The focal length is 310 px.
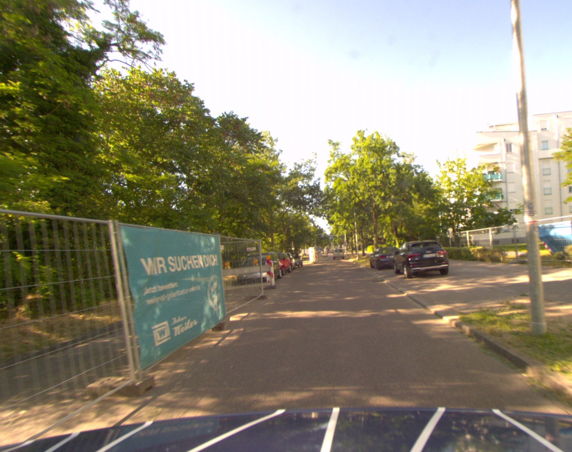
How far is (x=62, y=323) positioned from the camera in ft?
28.4

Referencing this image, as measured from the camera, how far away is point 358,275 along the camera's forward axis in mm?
17849

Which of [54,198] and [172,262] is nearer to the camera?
[172,262]

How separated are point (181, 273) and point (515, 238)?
47.6 m

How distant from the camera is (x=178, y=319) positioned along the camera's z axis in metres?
4.92

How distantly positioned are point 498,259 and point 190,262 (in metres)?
16.1

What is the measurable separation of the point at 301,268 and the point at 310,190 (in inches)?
340

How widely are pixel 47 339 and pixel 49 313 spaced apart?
9.34 feet

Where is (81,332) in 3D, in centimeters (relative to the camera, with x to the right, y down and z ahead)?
(-456, 247, 783)

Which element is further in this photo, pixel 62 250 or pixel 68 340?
pixel 62 250

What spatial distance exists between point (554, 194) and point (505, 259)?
35.5m

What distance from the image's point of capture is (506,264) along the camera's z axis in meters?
14.4

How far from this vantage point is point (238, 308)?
1004 cm

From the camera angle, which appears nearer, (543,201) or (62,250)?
(62,250)

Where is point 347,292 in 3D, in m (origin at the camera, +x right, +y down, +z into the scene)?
(2.37, 2.50, 11.29)

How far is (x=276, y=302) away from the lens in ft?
33.6

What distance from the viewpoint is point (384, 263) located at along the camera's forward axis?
59.8 feet

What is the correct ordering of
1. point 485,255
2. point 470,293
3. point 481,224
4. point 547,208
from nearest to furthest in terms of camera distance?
1. point 470,293
2. point 485,255
3. point 481,224
4. point 547,208

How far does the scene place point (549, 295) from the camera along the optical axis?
6774 mm

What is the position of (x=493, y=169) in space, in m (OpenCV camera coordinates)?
(29.68, -8.08, 40.71)

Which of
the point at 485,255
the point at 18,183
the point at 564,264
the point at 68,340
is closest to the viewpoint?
the point at 18,183

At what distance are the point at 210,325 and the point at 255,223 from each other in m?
17.6

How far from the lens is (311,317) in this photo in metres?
7.57
